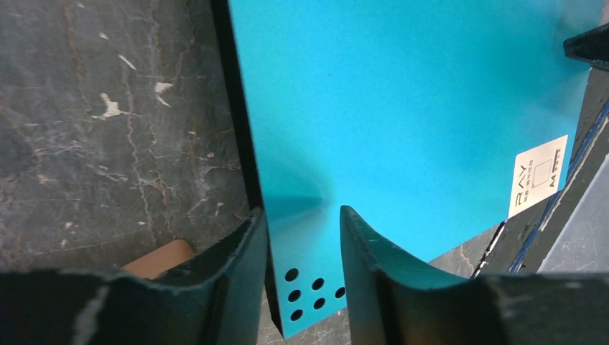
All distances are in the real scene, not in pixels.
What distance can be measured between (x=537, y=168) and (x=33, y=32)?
34.4cm

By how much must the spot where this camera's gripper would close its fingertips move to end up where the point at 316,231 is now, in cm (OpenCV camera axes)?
(0.6, 1.1, 1.3)

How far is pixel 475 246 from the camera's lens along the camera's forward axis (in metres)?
0.317

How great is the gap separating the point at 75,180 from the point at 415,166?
0.184 metres

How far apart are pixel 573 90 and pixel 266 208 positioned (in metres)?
0.278

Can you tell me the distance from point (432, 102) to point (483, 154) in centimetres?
7.2

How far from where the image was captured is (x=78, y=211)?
0.512 feet

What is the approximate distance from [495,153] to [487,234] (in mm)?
126

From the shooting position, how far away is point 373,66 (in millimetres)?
155

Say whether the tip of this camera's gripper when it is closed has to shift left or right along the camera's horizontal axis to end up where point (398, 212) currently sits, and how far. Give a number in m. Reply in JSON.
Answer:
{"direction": "right", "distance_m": 0.057}

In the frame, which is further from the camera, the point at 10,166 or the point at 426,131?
the point at 426,131

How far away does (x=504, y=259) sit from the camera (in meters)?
0.348

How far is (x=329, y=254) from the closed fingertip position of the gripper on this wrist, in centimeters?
3.7

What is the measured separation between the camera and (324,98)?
0.477 feet

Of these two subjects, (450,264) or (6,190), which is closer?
(6,190)

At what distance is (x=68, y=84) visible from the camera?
0.136 meters

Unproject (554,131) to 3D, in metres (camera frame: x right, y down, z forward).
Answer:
(0.209, -0.036, 0.262)

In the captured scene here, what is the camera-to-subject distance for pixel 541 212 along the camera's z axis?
1.114 ft

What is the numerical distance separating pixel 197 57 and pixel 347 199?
0.105 metres

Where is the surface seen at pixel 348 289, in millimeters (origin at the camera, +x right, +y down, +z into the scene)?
(14, 42, 112)

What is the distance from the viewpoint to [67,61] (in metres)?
0.133

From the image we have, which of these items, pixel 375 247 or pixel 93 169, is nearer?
pixel 375 247

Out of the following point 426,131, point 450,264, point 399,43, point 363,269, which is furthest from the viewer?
point 450,264

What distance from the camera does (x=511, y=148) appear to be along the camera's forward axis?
0.238 meters

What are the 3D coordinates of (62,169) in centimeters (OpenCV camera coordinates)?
(-11.8, -0.2, 14.7)

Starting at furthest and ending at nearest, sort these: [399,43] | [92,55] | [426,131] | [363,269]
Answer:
[426,131], [399,43], [92,55], [363,269]

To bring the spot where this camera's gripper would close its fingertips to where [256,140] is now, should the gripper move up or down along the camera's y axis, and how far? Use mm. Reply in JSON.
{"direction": "up", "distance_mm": 33}
